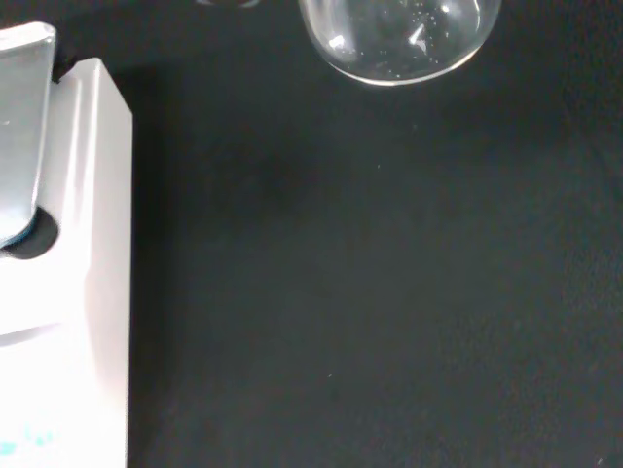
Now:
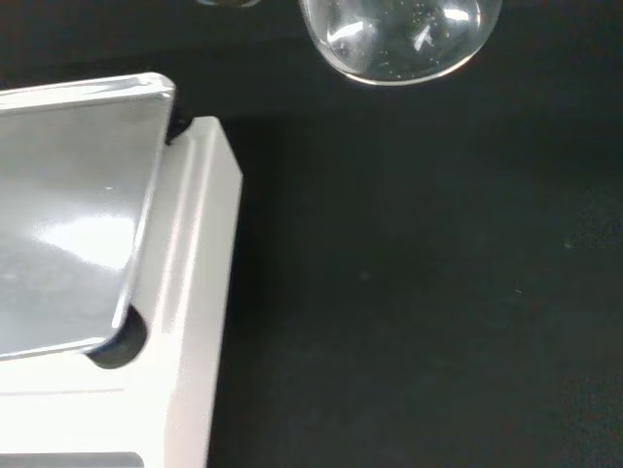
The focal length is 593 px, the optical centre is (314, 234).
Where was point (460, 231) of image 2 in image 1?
[328, 133]
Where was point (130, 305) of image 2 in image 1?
[38, 206]
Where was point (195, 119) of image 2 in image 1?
[79, 61]
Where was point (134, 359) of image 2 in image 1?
[49, 249]
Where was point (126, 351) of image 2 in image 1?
[40, 244]
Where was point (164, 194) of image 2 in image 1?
[59, 123]
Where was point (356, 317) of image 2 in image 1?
[248, 212]
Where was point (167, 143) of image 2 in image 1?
[55, 81]
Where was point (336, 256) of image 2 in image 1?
[225, 169]
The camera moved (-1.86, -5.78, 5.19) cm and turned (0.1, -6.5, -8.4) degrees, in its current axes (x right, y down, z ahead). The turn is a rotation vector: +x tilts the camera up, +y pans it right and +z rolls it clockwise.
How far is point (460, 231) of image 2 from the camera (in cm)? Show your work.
In image 1: (328, 133)
Lens distortion: small
Without the rotation = (328, 133) rotated by (-0.1, 6.5, 8.4) degrees = (410, 141)
Shift in y = 141 - 231 = -90 px
Pixels from centre = 141 - 234 = -93 px
Depth = (focal length × move down - pixels from centre × move ahead) / shift = (593 × (-5.78) - (-93) × 5.19) / (-90) = (-3427.54 - (-482.67)) / (-90) = -2944.87 / (-90) = 32.7 cm
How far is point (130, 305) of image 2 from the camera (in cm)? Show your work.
In image 1: (38, 206)
Lens distortion: small
Without the rotation = (38, 206) rotated by (-0.1, 6.5, 8.4) degrees = (122, 175)
Shift in y = 175 - 305 = -130 px
Pixels from centre = 175 - 234 = -59 px
Depth = (focal length × move down - pixels from centre × move ahead) / shift = (593 × (-5.78) - (-59) × 5.19) / (-130) = (-3427.54 - (-306.21)) / (-130) = -3121.33 / (-130) = 24.0 cm
